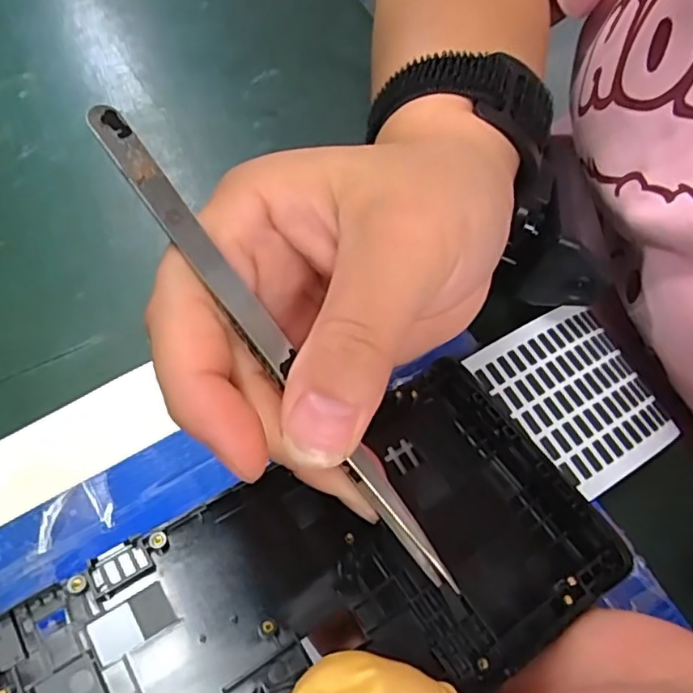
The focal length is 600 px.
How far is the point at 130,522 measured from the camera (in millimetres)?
207

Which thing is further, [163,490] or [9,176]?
[9,176]

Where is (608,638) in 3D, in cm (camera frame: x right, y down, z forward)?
(6.3, 7.0, 14.3)

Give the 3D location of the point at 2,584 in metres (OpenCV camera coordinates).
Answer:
(-0.114, 0.079, 0.198)

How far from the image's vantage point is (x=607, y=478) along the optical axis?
0.691ft

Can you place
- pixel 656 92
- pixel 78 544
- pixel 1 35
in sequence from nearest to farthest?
1. pixel 78 544
2. pixel 656 92
3. pixel 1 35

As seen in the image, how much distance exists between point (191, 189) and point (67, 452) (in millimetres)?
130

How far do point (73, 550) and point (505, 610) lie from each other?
0.468 ft

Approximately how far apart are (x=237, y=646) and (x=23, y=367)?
0.158m

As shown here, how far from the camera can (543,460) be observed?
0.160 metres

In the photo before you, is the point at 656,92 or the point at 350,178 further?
the point at 656,92

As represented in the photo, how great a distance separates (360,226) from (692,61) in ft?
0.531

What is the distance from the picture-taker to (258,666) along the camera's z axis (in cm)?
13.4

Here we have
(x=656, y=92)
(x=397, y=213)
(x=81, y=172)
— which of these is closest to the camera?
(x=397, y=213)

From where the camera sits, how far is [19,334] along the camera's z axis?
247mm

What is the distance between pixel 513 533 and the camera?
15.8cm

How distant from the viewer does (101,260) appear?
264mm

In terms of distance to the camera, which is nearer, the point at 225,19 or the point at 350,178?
the point at 350,178

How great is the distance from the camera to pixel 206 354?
126 millimetres

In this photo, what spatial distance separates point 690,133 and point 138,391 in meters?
0.224

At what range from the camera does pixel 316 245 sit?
0.141 m

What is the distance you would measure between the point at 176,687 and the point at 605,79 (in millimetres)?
258

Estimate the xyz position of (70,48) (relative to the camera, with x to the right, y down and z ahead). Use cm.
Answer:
(-14.5, -15.7, 31.6)
